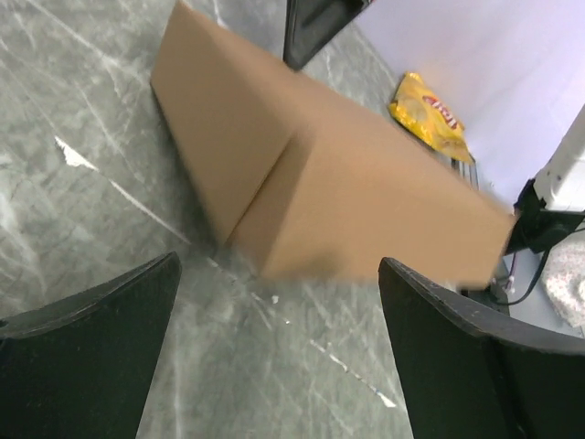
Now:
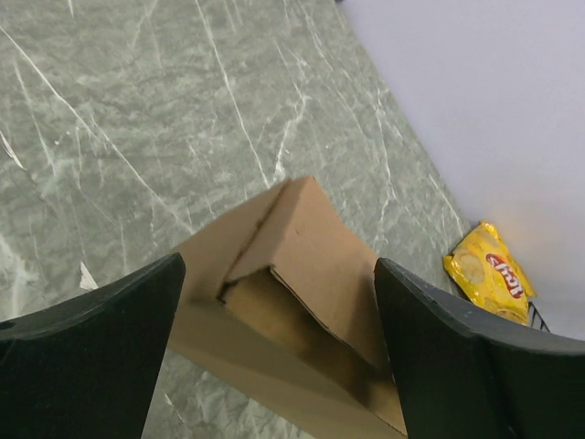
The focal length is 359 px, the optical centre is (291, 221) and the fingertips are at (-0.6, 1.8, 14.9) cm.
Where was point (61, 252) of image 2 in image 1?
[25, 127]
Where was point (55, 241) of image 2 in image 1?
[10, 115]
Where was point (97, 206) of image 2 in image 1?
[41, 71]
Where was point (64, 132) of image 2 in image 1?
out of view
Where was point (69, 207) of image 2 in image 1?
[7, 73]
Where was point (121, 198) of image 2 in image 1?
[67, 61]
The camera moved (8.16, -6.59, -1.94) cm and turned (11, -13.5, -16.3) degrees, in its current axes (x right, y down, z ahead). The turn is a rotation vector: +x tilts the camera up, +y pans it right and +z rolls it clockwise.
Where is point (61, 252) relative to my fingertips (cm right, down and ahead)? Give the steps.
In image 1: (25, 127)
Lens distortion: small
Corrected for the turn = (25, 127) rotated by (-11, 13.5, 16.3) degrees = (166, 156)
Parallax in x = 166 − 61 = 105 px
Pixels from centre = 166 − 291 = -125 px
Depth = (focal length × move right − pixels from centre × move ahead) / parallax = (359 × 8.16 − (-125) × (-1.94)) / 105 = (2929.44 − 242.5) / 105 = 2686.94 / 105 = 25.6 cm
Right of the camera ≈ -16.6 cm
Down from the camera ≈ 2.2 cm
Offset = (right, down, depth) − fingertips = (-16.6, 2.2, 25.6) − (-0.6, 1.8, 14.9) = (-16.0, 0.4, 10.7) cm
Between the fingers? no
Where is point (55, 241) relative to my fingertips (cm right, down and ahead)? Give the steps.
In image 1: (10, 115)
Lens distortion: small
Corrected for the turn = (10, 115) rotated by (-11, 13.5, 16.3) degrees = (159, 144)
Parallax in x = 159 − 55 = 104 px
Pixels from centre = 159 − 291 = -132 px
Depth = (focal length × move right − pixels from centre × move ahead) / parallax = (359 × 8.16 − (-132) × (-1.94)) / 104 = (2929.44 − 256.08) / 104 = 2673.36 / 104 = 25.7 cm
Right of the camera ≈ -17.1 cm
Down from the camera ≈ 1.5 cm
Offset = (right, down, depth) − fingertips = (-17.1, 1.5, 25.7) − (-0.6, 1.8, 14.9) = (-16.5, -0.3, 10.8) cm
Between the fingers? no
